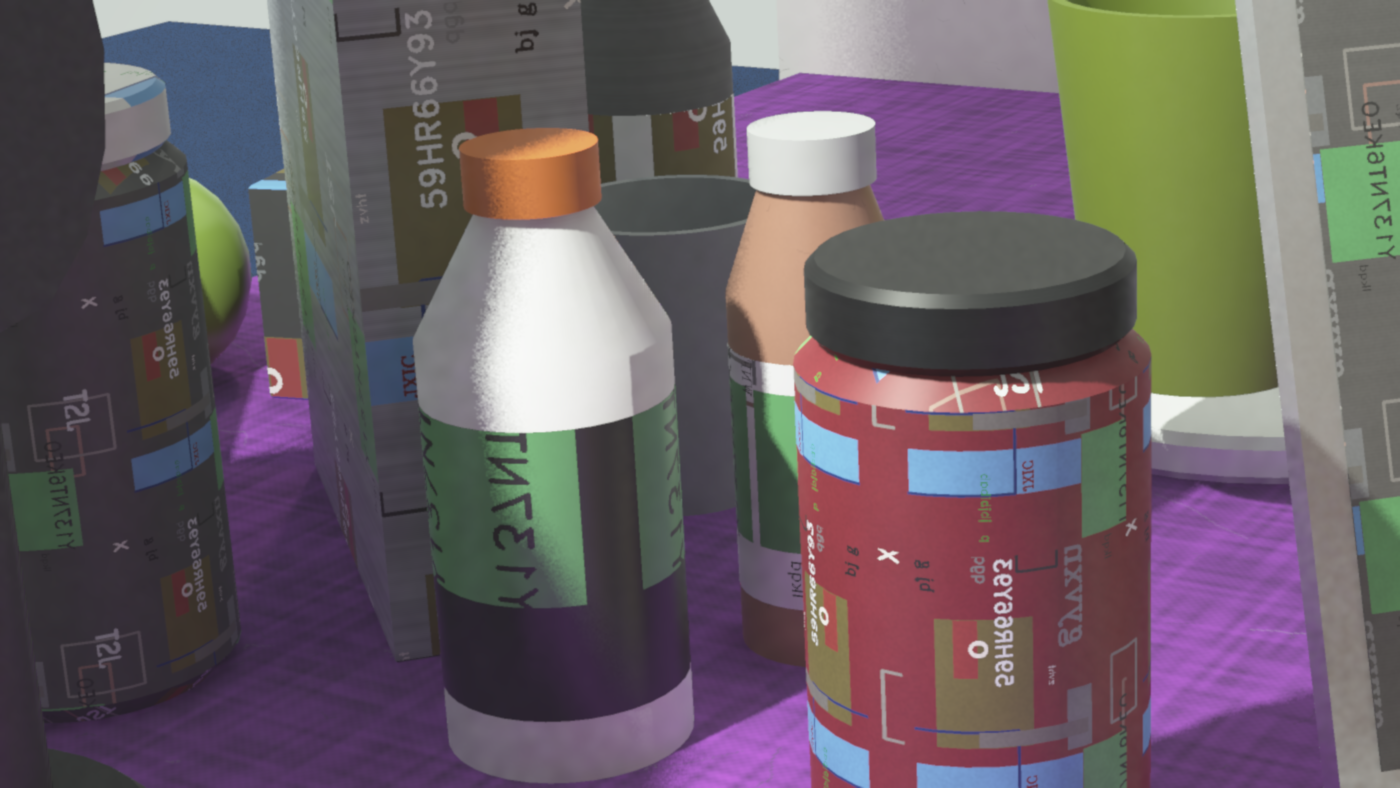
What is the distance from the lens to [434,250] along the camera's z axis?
2.056 feet

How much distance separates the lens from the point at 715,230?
2.324 feet

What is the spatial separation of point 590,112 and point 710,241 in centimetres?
11.0

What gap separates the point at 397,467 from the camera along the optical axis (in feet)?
2.100

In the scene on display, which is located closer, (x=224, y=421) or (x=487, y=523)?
(x=487, y=523)

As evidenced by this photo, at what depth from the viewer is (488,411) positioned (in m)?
0.563

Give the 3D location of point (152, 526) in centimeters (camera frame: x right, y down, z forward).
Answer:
(-12.9, 3.1, 62.1)

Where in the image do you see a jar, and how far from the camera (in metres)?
(975,505), 0.466 metres

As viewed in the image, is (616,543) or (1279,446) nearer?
(616,543)

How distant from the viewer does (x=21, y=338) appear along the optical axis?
59.6 centimetres

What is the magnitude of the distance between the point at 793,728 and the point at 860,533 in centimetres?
14.2

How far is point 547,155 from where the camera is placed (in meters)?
0.560

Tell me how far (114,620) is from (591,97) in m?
0.252

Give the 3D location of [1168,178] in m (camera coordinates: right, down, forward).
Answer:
(0.117, -0.054, 0.661)

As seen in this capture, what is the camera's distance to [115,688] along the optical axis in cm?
62.6

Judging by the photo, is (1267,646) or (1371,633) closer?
(1371,633)

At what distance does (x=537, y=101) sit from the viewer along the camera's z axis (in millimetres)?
623

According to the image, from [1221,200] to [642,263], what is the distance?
0.507ft
